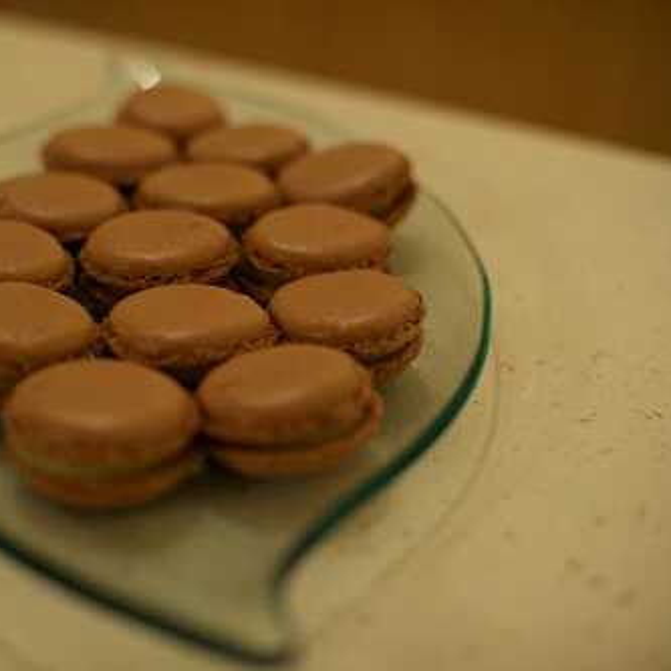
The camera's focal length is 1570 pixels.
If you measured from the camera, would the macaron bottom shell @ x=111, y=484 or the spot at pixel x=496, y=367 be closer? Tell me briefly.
It's the macaron bottom shell @ x=111, y=484.
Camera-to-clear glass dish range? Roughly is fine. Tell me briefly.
Around 37 centimetres.
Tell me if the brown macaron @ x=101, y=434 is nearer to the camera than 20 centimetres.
no
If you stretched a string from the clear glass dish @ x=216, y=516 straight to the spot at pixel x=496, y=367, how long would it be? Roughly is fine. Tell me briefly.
Just about 12 centimetres.
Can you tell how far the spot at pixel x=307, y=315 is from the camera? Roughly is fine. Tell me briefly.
42 centimetres.
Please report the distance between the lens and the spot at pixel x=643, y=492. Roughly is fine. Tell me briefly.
Depth: 40 centimetres.
